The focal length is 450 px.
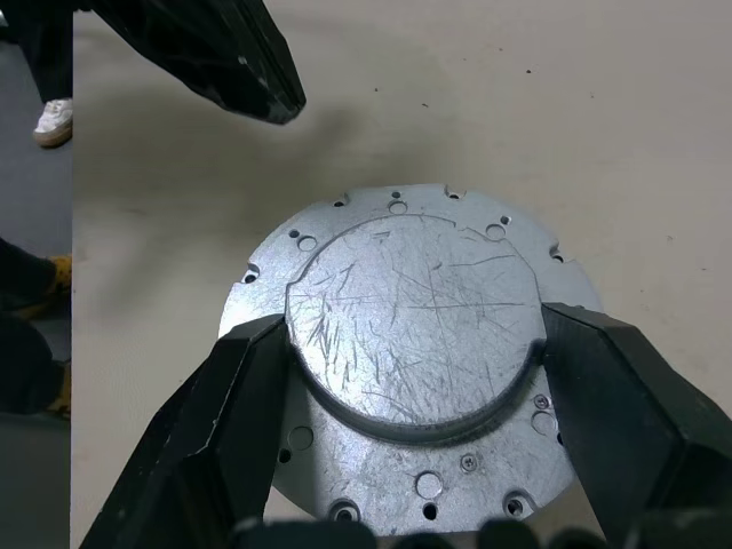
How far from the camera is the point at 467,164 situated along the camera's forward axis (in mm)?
172

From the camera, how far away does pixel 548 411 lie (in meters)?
0.09

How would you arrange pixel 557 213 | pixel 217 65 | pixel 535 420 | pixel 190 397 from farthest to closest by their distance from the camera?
pixel 557 213 > pixel 217 65 > pixel 535 420 > pixel 190 397

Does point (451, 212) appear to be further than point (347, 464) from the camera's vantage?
Yes

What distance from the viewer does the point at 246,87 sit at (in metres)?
0.12

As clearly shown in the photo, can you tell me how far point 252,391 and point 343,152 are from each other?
0.407ft

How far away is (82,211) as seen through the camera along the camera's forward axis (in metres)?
0.17

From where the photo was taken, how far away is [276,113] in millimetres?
124

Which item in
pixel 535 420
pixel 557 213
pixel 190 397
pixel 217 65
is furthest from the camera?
pixel 557 213

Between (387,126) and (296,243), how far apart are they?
0.302 feet

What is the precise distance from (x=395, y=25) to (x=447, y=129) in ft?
0.25

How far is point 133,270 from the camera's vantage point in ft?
0.50

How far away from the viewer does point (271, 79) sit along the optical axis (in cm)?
11.6

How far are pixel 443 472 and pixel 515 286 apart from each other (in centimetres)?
4.3

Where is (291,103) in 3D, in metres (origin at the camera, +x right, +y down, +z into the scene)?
(-0.019, -0.048, 0.124)

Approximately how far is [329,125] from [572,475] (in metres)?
0.15

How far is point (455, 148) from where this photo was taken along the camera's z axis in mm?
177

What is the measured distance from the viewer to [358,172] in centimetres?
17.3

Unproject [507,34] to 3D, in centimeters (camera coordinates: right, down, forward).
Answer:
(7.1, -11.6, 21.5)

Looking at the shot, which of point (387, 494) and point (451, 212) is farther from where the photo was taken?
point (451, 212)

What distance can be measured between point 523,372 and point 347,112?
138mm

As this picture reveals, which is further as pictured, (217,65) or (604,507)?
(217,65)

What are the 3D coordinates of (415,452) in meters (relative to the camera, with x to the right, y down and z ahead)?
(0.011, 0.034, 0.087)
